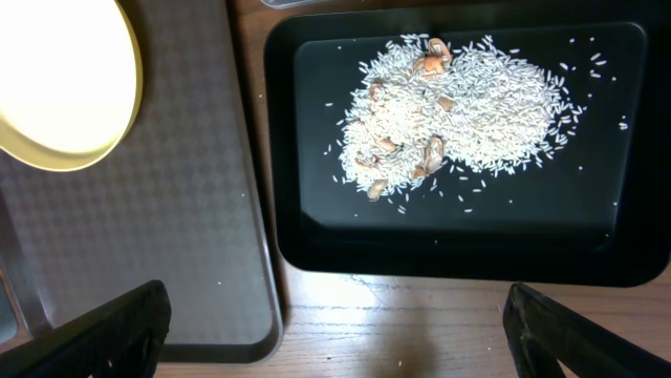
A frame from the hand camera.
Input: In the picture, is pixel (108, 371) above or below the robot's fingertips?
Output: below
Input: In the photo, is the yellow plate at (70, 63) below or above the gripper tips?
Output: above
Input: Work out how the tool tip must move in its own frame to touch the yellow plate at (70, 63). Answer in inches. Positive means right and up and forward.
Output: (-9, 2, 10)
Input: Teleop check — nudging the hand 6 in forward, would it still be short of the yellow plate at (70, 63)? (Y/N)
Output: Y
